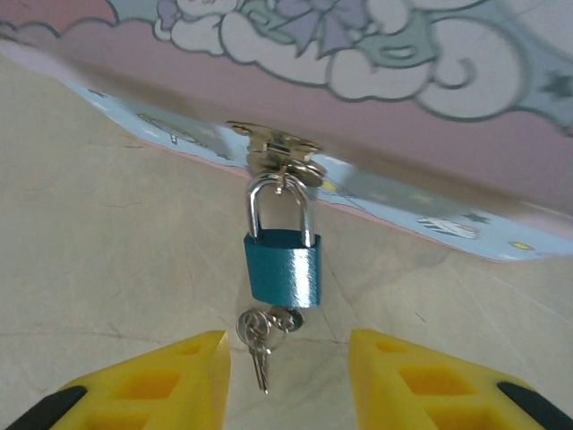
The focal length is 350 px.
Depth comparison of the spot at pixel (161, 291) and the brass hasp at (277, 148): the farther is the spot at pixel (161, 291).
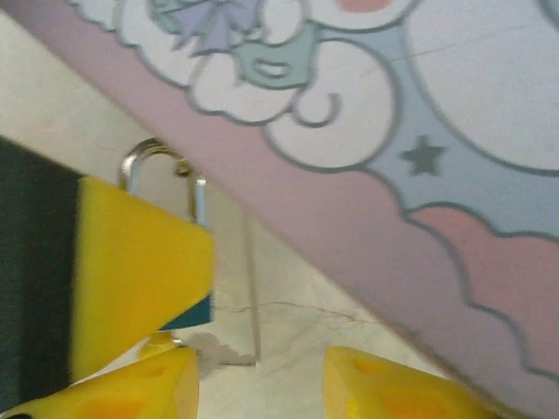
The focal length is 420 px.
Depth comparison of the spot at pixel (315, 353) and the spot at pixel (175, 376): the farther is the spot at pixel (315, 353).
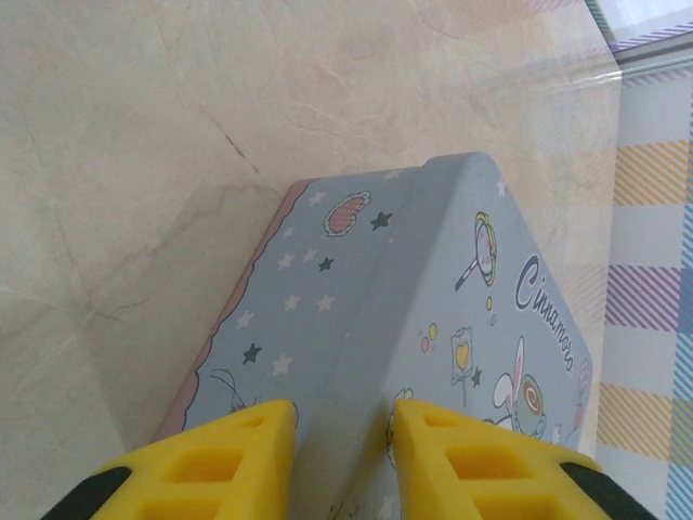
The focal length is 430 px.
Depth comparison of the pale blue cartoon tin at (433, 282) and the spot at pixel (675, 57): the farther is the spot at pixel (675, 57).
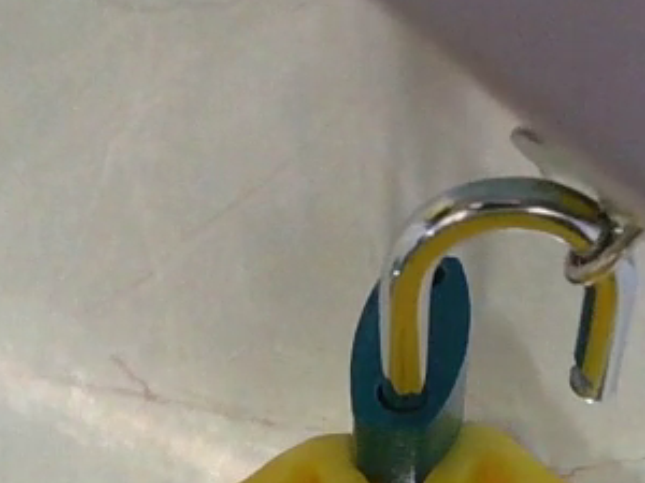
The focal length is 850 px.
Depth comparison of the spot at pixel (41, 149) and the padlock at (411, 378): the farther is the spot at pixel (41, 149).
